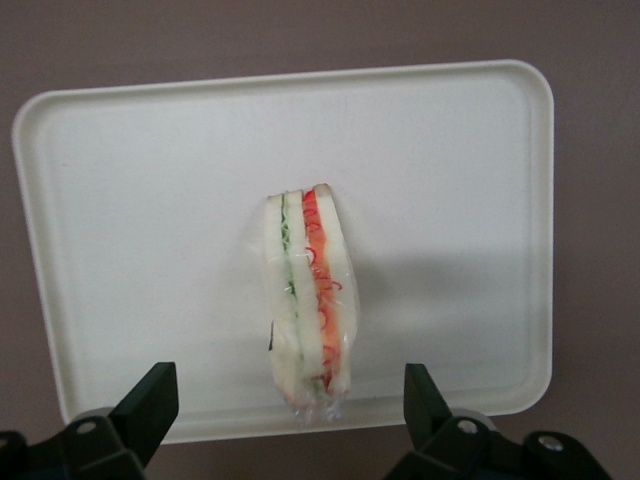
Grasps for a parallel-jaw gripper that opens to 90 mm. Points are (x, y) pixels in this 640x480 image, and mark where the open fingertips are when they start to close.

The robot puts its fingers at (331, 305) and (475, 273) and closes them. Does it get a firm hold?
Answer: No

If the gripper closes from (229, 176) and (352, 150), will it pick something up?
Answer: No

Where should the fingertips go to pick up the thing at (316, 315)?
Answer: [[250, 299], [373, 282]]

